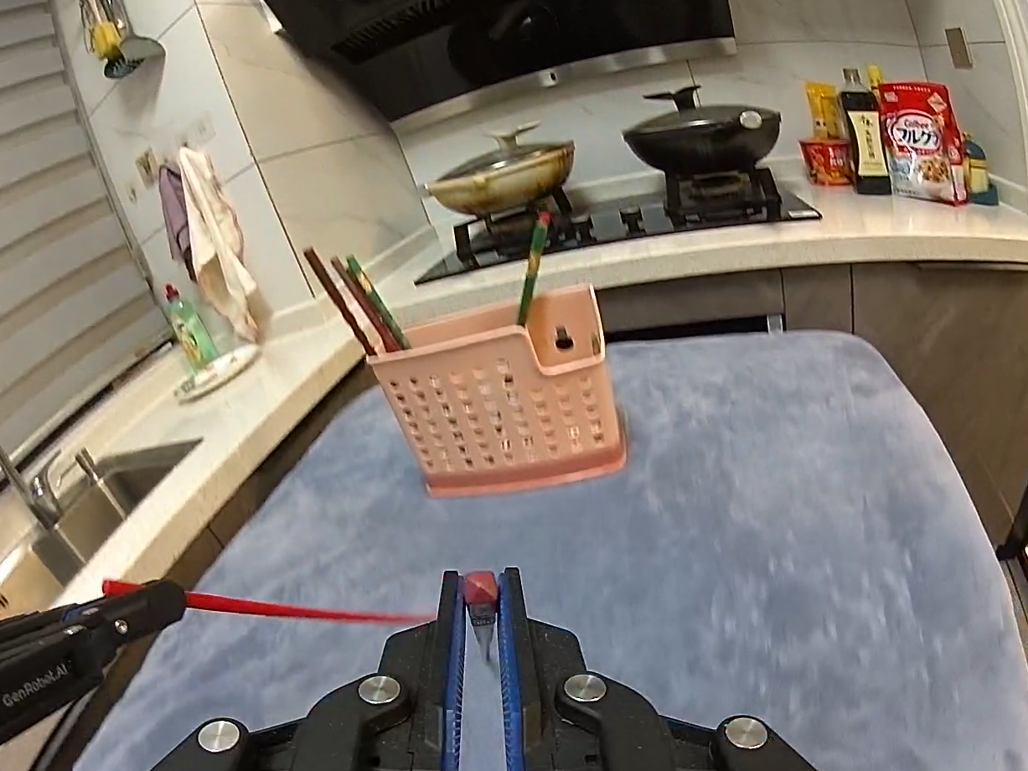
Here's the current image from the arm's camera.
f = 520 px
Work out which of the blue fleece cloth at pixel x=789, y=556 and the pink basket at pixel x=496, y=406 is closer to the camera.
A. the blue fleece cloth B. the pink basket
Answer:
A
